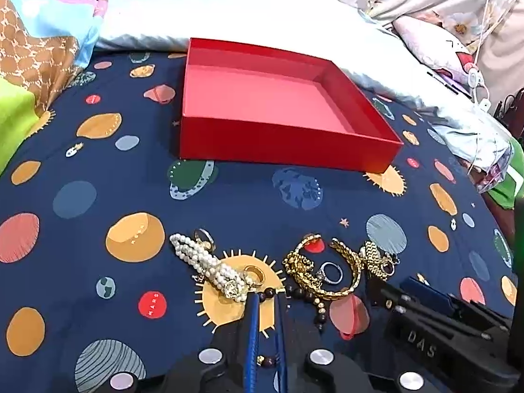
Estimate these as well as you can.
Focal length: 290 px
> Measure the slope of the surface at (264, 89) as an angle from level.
1 deg
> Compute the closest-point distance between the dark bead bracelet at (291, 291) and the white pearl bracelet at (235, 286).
2.3 centimetres
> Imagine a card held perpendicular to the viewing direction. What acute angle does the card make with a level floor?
45 deg
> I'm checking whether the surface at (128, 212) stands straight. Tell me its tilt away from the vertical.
90 deg
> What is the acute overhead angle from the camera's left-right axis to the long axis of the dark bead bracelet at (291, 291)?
47 deg
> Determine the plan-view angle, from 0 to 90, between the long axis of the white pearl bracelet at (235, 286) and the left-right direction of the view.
23 deg
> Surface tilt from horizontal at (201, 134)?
88 deg
